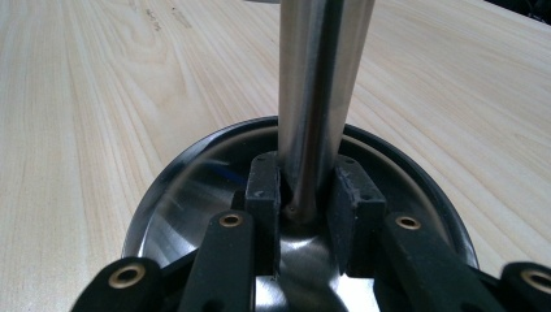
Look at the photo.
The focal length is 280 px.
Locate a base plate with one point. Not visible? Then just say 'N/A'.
(196, 195)
